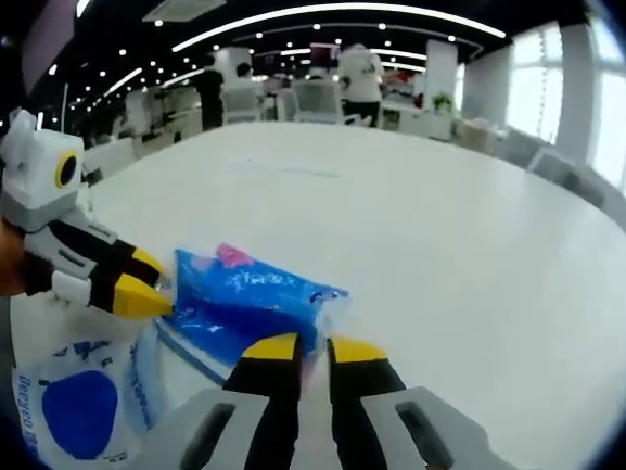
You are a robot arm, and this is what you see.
How far off is the spot at 116,213 from the spot at 322,402 in centimetres? 44.1
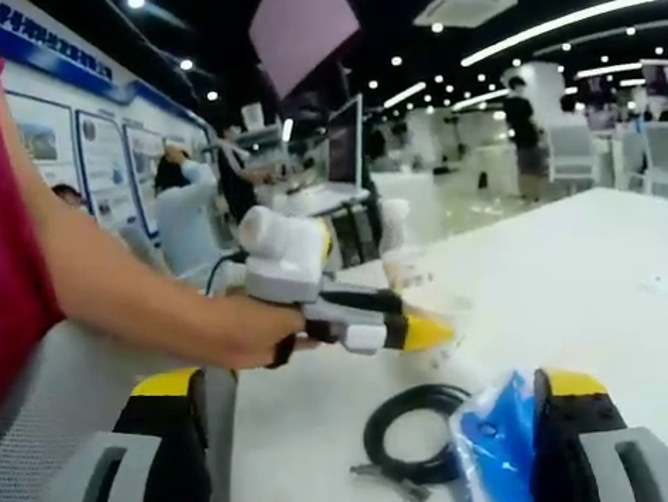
How far off is the spot at 170,99 from the spot at 154,142 in centimetres? 105.5
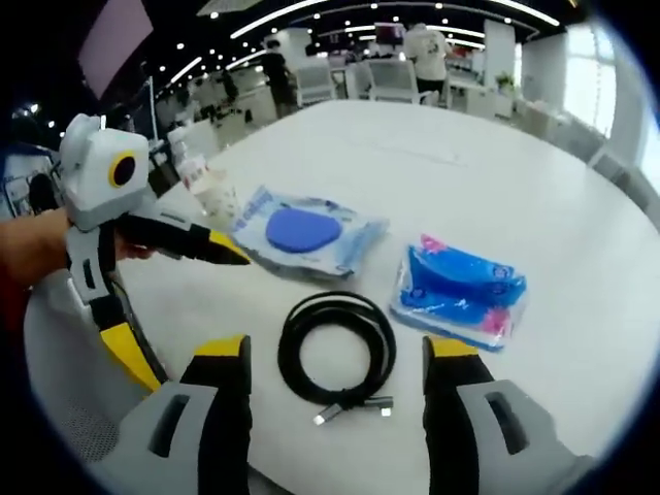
How far off is the spot at 383,97 from the spot at 320,385 in centimetres? 214.4
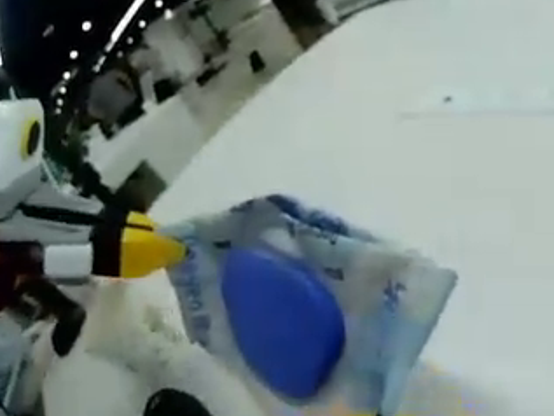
How far off is the spot at 491,378 from the spot at 399,294 in centimetres? 8.5
